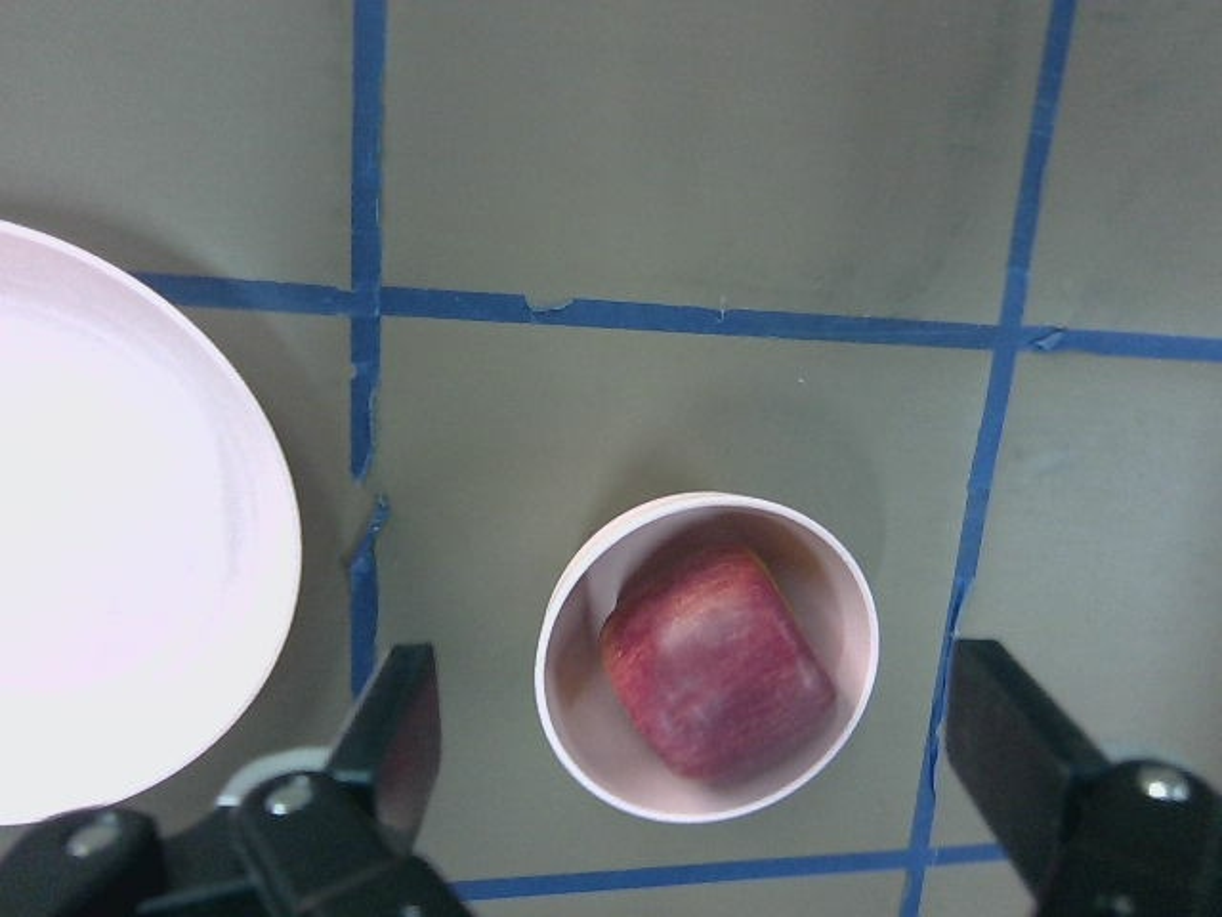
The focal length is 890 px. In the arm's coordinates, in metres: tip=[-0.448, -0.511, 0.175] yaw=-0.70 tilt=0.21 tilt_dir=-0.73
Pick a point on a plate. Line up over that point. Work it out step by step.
Plate: pixel (149, 526)
Spot straight below the gripper: (572, 466)
Offset right in the image ≈ -0.141 m
Offset up in the image ≈ -0.011 m
Image right, in the arm's axes = (cos(yaw), sin(yaw)) = (cos(-0.70), sin(-0.70)) = (0.765, -0.644)
Image up, in the arm's axes = (-sin(yaw), cos(yaw)) = (0.644, 0.765)
Move = offset right · image right + offset up · image up = -0.141 · (0.765, -0.644) + (-0.011) · (0.644, 0.765) = (-0.115, 0.082) m
New position = tip + move = (-0.448, -0.511) + (-0.115, 0.082) = (-0.563, -0.429) m
Length of the move = √((-0.115)² + 0.082²) = 0.141 m
Already lined up (within 0.02 m)? 0.141 ≥ 0.02, so no
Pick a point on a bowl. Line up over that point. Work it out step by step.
Bowl: pixel (592, 734)
Spot straight below the gripper: (572, 466)
Offset right in the image ≈ 0.000 m
Offset up in the image ≈ -0.086 m
Image right, in the arm's axes = (cos(yaw), sin(yaw)) = (cos(-0.70), sin(-0.70)) = (0.765, -0.644)
Image up, in the arm's axes = (-sin(yaw), cos(yaw)) = (0.644, 0.765)
Move = offset right · image right + offset up · image up = 0.000 · (0.765, -0.644) + (-0.086) · (0.644, 0.765) = (-0.055, -0.066) m
New position = tip + move = (-0.448, -0.511) + (-0.055, -0.066) = (-0.503, -0.577) m
Length of the move = √((-0.055)² + (-0.066)²) = 0.086 m
Already lined up (within 0.02 m)? 0.086 ≥ 0.02, so no
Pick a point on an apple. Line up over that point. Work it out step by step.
Apple: pixel (715, 673)
Spot straight below the gripper: (572, 466)
Offset right in the image ≈ 0.036 m
Offset up in the image ≈ -0.055 m
Image right, in the arm's axes = (cos(yaw), sin(yaw)) = (cos(-0.70), sin(-0.70)) = (0.765, -0.644)
Image up, in the arm's axes = (-sin(yaw), cos(yaw)) = (0.644, 0.765)
Move = offset right · image right + offset up · image up = 0.036 · (0.765, -0.644) + (-0.055) · (0.644, 0.765) = (-0.008, -0.065) m
New position = tip + move = (-0.448, -0.511) + (-0.008, -0.065) = (-0.456, -0.576) m
Length of the move = √((-0.008)² + (-0.065)²) = 0.065 m
Already lined up (within 0.02 m)? 0.065 ≥ 0.02, so no
